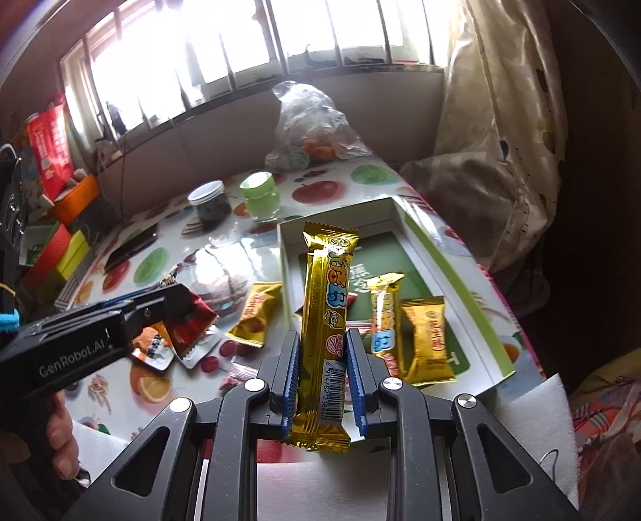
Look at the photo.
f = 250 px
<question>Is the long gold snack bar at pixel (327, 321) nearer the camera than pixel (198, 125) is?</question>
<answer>yes</answer>
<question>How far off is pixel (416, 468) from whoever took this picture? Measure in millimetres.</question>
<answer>roughly 42 mm</answer>
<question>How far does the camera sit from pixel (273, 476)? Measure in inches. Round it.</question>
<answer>roughly 5 in</answer>
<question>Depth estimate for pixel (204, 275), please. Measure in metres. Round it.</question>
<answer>roughly 0.31 m</answer>
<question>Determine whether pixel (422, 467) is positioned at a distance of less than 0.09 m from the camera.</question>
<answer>yes</answer>
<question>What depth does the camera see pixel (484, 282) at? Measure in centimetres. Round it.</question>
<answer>roughly 21 cm</answer>
